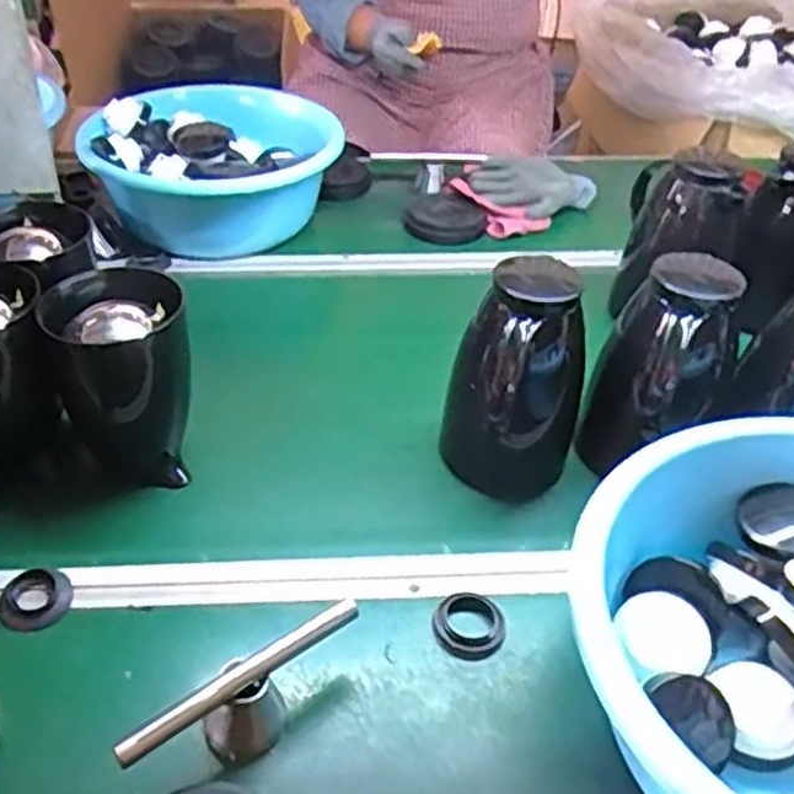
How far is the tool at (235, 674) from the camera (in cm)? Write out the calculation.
Edge pixels: (115, 760), (355, 601)
Actual size across the line of sight ≈ 20.4 cm
Size in the image = √((355 - 115)² + (760 - 601)²) = 288 px
Focal length ≈ 830 px
Depth = focal length · actual size / size in the image = 830 · 20.4 / 288 = 58.8 cm
